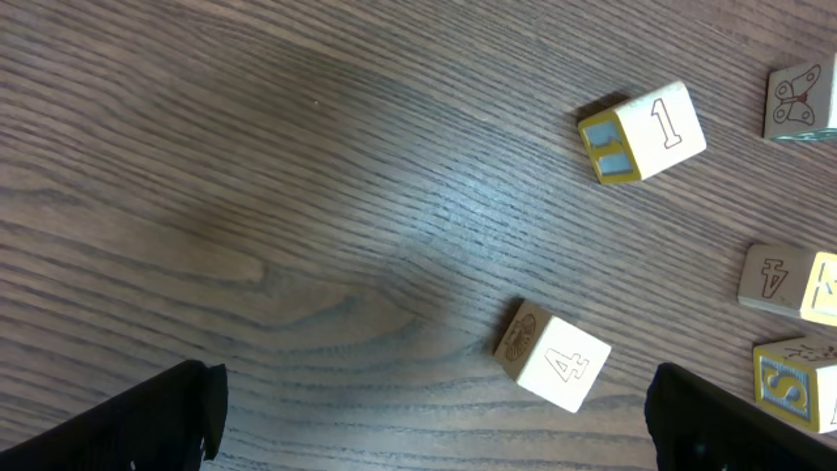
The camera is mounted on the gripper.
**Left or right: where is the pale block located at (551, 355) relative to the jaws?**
right

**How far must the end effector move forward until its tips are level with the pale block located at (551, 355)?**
2.2 in

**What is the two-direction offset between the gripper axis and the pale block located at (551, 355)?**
2.0 in to the right and 1.6 in down

